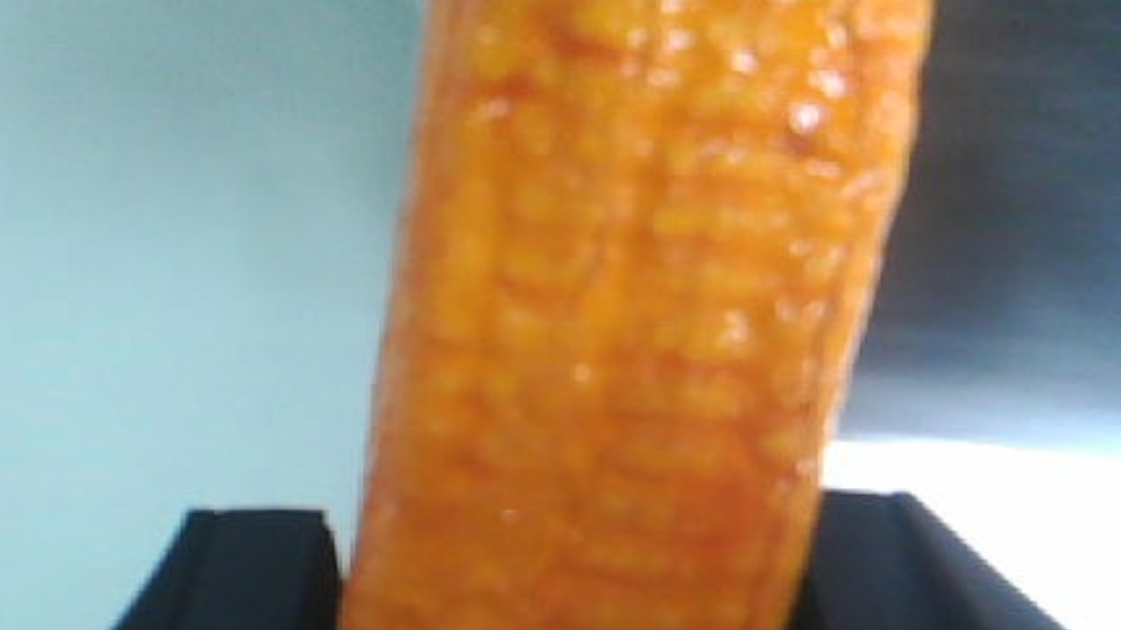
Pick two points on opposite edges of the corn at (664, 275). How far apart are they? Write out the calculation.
True span ≈ 3.5 cm
Opposite edges: (404, 231), (865, 310)
Span in pixels = √((865 - 404)² + (310 - 231)²) = 468 px
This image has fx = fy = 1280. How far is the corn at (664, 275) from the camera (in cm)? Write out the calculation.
Distance from the camera = focal length · true span / span in pixels = 1280 · 3.5 / 468 = 9.6 cm
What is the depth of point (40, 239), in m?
0.23
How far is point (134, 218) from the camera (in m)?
0.23
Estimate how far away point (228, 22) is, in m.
0.22
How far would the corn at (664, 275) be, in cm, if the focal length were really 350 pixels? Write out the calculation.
Distance from the camera = focal length · true span / span in pixels = 350 · 3.5 / 468 = 2.6 cm
